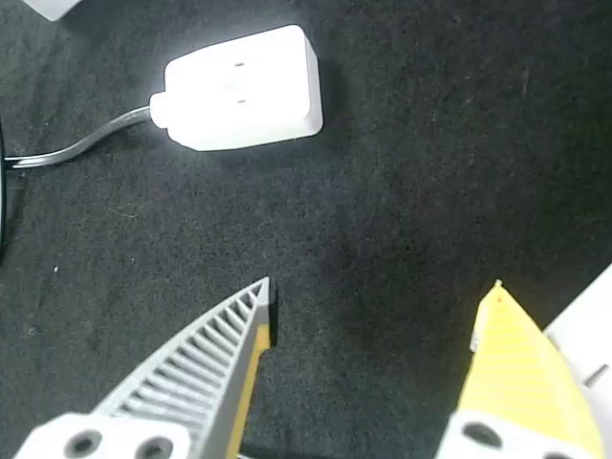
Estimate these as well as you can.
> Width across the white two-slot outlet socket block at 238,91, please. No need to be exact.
The width across the white two-slot outlet socket block at 238,91 works out to 3 cm.
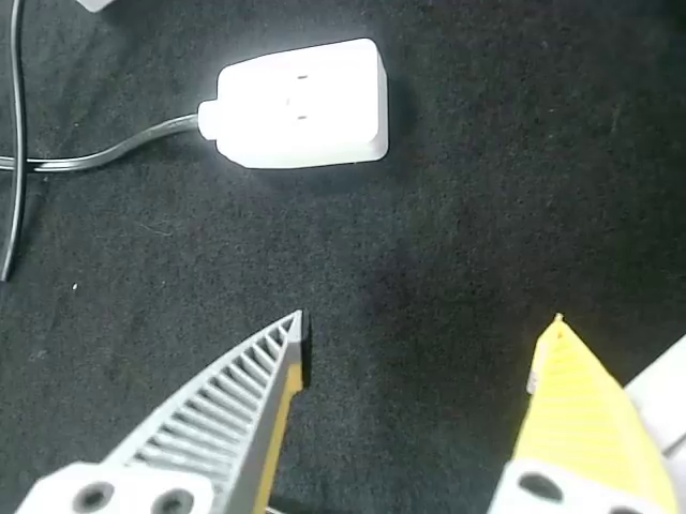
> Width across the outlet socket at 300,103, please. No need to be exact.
The width across the outlet socket at 300,103 works out to 3 cm.
